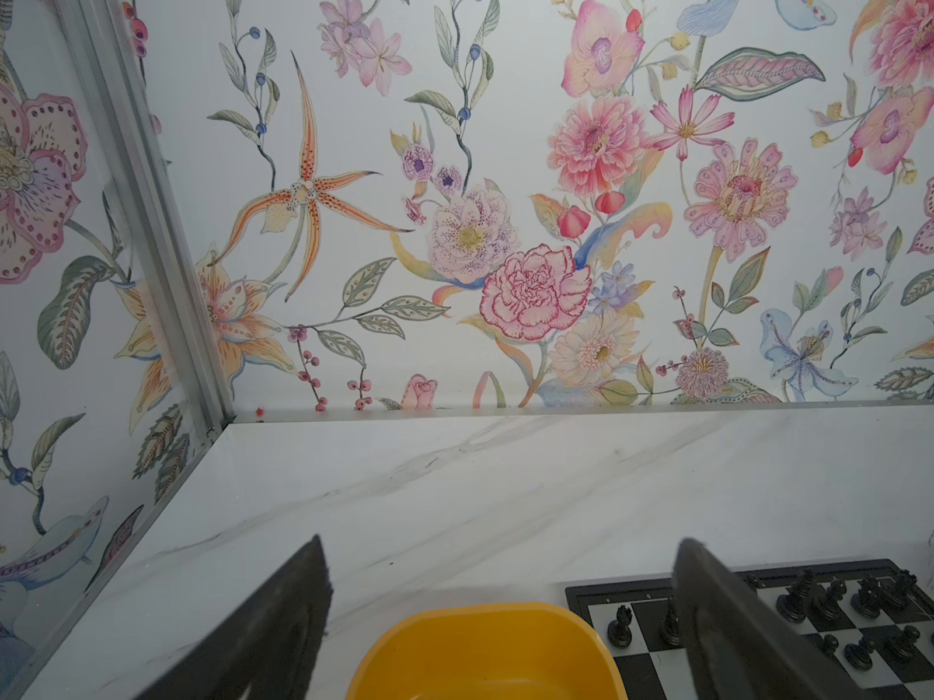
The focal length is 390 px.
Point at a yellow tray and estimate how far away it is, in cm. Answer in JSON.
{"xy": [513, 650], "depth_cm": 27.9}
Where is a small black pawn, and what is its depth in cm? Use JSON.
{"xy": [619, 628], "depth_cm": 30.0}
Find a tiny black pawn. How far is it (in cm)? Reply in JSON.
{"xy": [864, 601], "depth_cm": 32.7}
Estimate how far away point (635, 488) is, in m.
0.460
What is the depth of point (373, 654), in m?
0.242
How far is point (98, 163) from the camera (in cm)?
38.7
